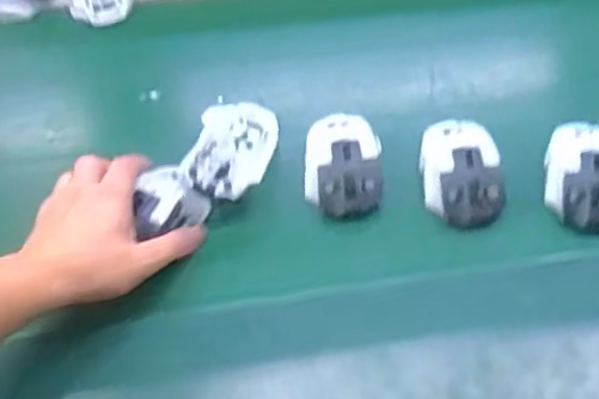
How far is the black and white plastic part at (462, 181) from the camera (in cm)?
60.9
